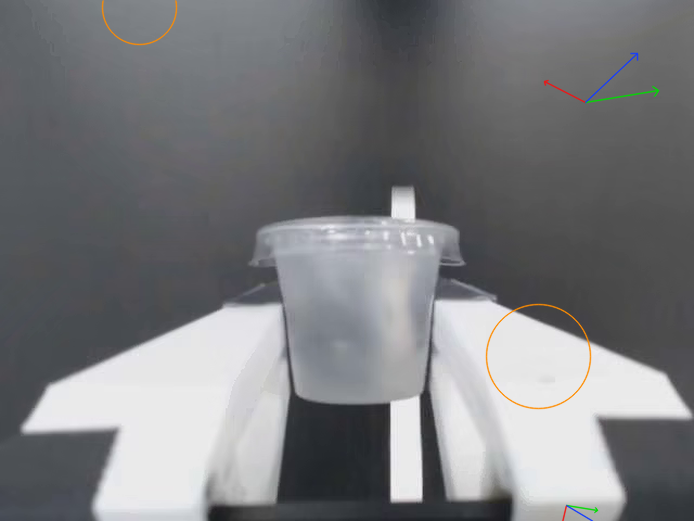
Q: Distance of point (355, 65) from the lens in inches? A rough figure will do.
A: 10in.
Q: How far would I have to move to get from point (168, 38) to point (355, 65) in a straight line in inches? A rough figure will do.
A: 3in.
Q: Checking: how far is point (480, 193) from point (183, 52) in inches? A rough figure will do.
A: 5in.
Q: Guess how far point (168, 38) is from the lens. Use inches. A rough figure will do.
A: 10in.
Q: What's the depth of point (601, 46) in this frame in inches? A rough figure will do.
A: 10in.
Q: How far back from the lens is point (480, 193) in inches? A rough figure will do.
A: 9in.
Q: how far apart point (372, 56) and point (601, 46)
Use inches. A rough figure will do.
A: 3in.
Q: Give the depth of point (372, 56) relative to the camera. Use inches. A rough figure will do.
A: 10in.
